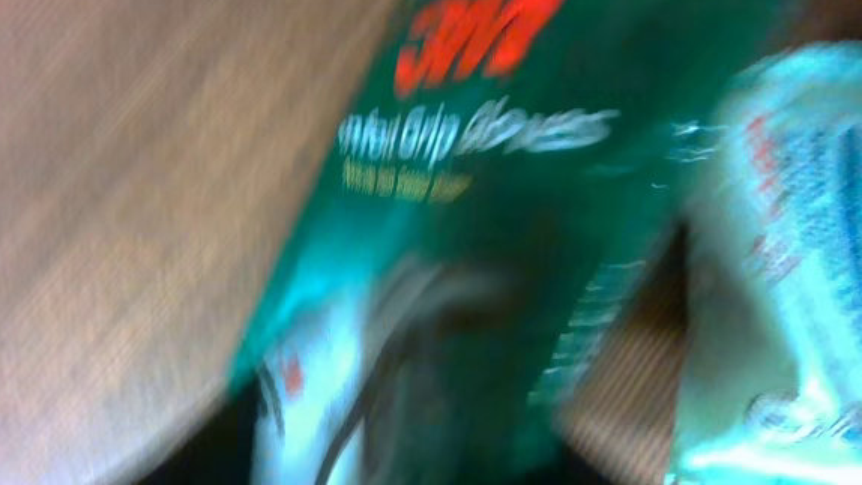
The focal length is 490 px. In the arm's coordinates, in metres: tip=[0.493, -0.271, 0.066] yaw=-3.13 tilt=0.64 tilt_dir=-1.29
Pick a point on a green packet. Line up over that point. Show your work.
Green packet: at (769, 397)
Spot straight below the gripper: (420, 355)
Gap right in the image ≈ 0.087 m
Gap up in the image ≈ -0.004 m
Image right, in the arm's axes = (cos(yaw), sin(yaw)) = (cos(-3.13), sin(-3.13)) = (-1.000, -0.012)
Image up, in the arm's axes = (-sin(yaw), cos(yaw)) = (0.012, -1.000)
Move = gap right * image right + gap up * image up = 0.087 * (-1.000, -0.012) + (-0.004) * (0.012, -1.000) = (-0.087, 0.003) m
Goal = tip + move = (0.493, -0.271) + (-0.087, 0.003) = (0.406, -0.268) m
Distance to move = sqrt((-0.087)^2 + 0.003^2) = 0.087 m
Lined up already (within 0.02 m)? 0.087 >= 0.02, so no
